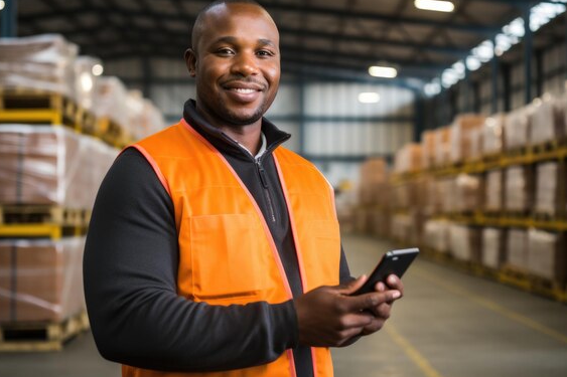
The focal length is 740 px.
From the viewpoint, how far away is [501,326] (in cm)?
747

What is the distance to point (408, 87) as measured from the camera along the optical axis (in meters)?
27.9

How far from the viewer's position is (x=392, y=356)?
603 centimetres

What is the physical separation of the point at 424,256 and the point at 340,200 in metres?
12.7

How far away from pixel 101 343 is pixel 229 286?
29 cm

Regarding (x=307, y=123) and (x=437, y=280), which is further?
(x=307, y=123)

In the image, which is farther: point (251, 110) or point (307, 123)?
point (307, 123)

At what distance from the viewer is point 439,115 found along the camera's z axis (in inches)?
1132

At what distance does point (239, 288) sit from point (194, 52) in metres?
0.59

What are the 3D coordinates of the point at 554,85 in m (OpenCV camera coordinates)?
(7.62, -2.89, 20.70)

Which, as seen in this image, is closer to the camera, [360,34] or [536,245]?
[536,245]

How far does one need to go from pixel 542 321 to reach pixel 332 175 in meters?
23.2

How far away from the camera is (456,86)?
1080 inches

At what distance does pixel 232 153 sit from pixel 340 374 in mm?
3969

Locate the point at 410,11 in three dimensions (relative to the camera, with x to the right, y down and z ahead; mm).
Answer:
(3391, -4736, 19676)

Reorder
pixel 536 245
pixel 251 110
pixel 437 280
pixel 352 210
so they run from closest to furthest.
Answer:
1. pixel 251 110
2. pixel 536 245
3. pixel 437 280
4. pixel 352 210

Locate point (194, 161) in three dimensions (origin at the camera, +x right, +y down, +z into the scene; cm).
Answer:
(-20, -6, 165)

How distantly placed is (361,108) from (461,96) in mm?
4765

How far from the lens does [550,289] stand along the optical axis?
30.6ft

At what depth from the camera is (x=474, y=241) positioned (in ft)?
40.8

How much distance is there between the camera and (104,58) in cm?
2951

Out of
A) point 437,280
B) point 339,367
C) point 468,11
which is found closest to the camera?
point 339,367

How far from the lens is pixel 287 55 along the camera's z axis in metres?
27.3
